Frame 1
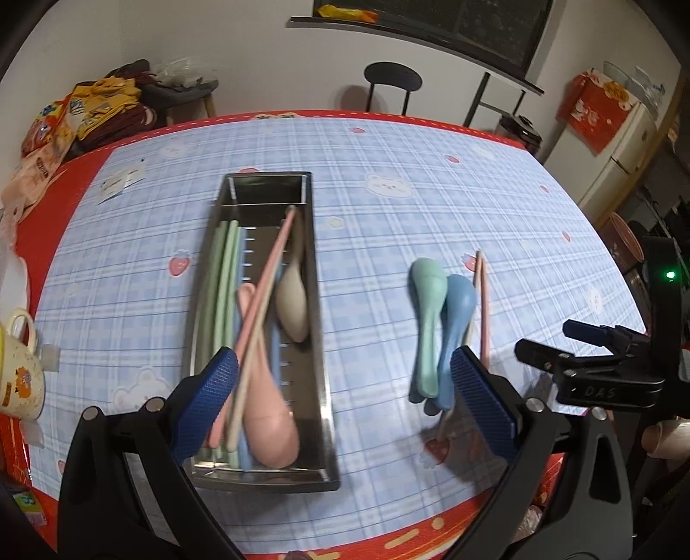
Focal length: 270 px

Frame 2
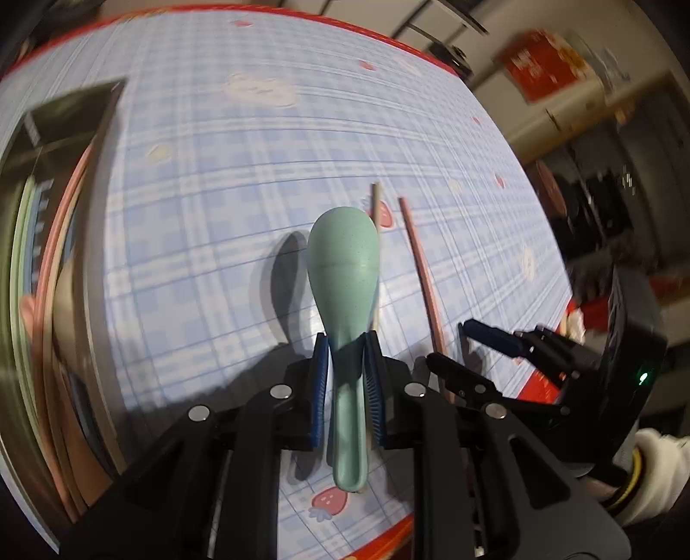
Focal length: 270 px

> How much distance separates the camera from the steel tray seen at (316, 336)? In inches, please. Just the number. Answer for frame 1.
7
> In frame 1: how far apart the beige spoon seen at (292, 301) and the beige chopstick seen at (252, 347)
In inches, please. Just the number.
2
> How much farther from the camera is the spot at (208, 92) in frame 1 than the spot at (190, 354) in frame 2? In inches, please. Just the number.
24
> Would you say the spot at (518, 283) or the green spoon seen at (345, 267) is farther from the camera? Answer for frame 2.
spot at (518, 283)
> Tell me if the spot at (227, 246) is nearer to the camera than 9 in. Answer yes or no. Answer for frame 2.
yes
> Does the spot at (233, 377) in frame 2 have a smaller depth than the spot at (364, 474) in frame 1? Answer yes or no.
yes
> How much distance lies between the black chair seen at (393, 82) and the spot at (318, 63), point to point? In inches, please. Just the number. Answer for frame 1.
14
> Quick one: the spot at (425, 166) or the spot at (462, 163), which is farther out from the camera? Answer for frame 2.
spot at (462, 163)
